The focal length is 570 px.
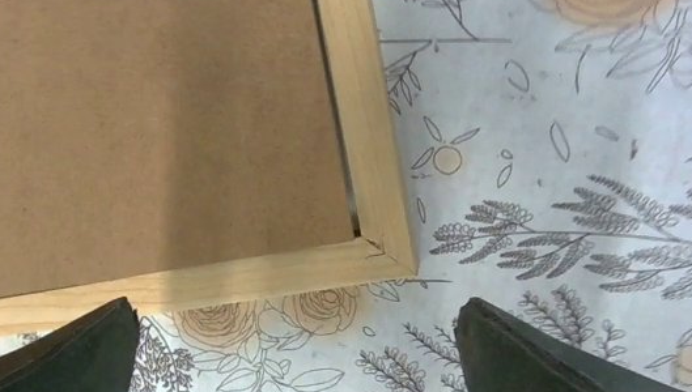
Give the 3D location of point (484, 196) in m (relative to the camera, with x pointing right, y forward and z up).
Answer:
(0.045, 0.191, -0.001)

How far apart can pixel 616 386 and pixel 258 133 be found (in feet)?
0.465

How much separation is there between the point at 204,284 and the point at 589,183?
132 millimetres

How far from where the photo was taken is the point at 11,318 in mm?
214

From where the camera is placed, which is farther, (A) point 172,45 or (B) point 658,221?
(A) point 172,45

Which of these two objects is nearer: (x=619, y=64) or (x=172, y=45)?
(x=619, y=64)

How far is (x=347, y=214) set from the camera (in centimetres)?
18.8

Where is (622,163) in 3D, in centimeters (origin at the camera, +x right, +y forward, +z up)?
(8.5, 18.4, 1.0)

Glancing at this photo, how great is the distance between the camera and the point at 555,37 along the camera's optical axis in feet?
0.609

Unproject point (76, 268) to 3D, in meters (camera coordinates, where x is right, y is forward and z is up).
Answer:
(-0.104, 0.209, -0.028)

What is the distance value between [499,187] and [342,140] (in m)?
0.054

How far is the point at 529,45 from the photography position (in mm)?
187

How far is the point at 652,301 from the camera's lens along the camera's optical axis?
0.184 m

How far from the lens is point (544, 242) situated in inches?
7.43

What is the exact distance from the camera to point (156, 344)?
21.3cm

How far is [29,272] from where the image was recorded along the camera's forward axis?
0.697 feet

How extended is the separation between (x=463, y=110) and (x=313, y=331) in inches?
3.63

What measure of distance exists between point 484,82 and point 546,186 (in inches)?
1.52

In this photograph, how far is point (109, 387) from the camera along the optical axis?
118 mm

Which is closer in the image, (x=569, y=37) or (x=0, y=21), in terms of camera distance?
(x=569, y=37)

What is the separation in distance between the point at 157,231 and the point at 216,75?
61 mm
